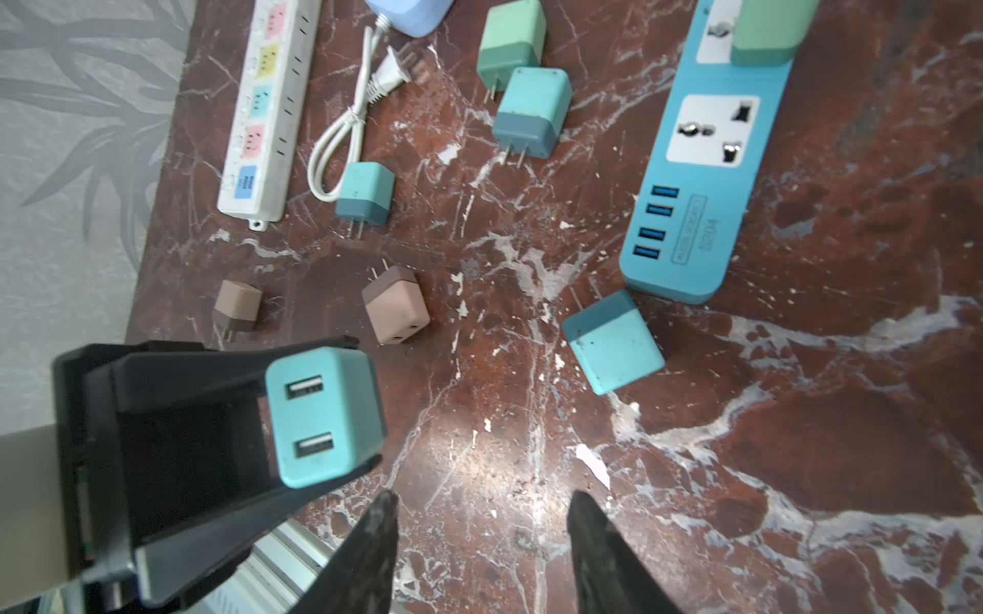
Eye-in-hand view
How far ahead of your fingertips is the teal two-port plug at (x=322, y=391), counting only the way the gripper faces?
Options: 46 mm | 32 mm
32 mm
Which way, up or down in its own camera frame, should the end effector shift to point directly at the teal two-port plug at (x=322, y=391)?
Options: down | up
up
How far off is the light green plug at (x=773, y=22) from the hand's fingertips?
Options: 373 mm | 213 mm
213 mm
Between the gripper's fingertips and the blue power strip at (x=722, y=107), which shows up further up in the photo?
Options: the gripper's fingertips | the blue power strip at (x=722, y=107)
the blue power strip at (x=722, y=107)
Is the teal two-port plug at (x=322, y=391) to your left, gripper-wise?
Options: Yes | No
Yes
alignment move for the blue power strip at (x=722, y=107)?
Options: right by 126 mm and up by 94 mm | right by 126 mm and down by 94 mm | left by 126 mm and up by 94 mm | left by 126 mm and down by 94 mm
right by 126 mm and up by 94 mm
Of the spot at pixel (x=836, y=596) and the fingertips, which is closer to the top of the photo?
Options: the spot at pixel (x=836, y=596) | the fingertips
the fingertips
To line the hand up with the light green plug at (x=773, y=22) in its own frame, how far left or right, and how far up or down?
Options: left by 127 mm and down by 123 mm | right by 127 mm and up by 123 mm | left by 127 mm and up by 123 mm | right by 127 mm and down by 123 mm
right by 127 mm and up by 123 mm
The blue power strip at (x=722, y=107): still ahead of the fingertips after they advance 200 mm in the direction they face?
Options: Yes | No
No
